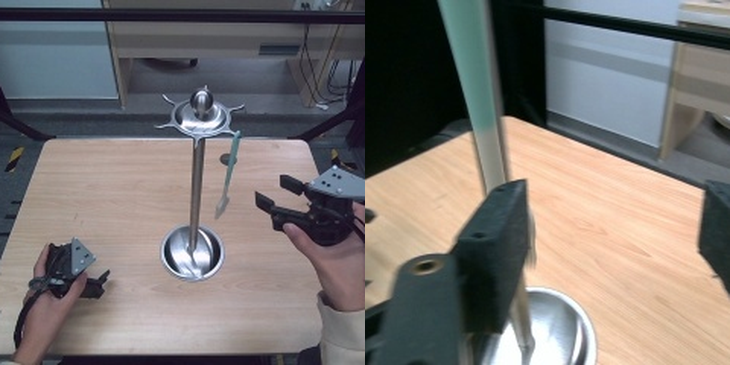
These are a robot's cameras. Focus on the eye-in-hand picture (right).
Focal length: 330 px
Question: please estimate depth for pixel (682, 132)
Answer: Somewhere near 181.5 centimeters.

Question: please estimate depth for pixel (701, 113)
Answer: Somewhere near 198.6 centimeters.

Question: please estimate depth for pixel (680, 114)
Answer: Somewhere near 166.7 centimeters.

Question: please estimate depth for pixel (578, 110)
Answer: Somewhere near 191.6 centimeters.

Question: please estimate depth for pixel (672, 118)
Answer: Somewhere near 160.7 centimeters.

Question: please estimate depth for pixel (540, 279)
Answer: Somewhere near 42.5 centimeters.

